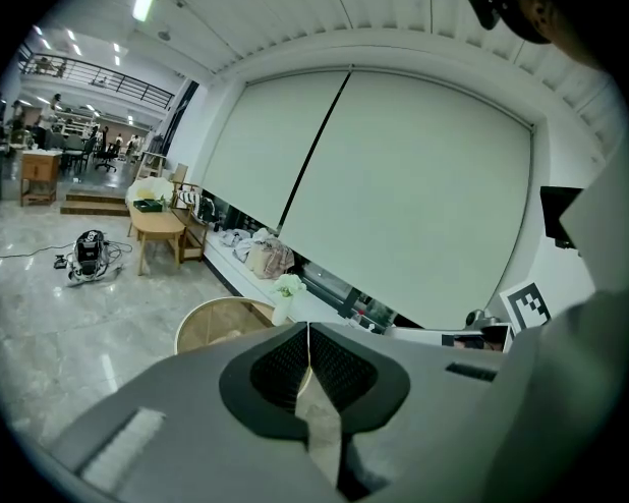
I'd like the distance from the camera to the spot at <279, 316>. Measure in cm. About 74.8 cm.
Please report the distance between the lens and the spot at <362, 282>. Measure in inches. 43.4 in, roughly.
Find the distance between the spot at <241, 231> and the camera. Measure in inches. I'd estimate 68.0 in.
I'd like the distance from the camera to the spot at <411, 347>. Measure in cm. 6.5 cm, roughly.
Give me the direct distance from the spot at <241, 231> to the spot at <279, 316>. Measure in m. I'd say 1.325 m.
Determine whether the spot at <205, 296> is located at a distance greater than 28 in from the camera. Yes
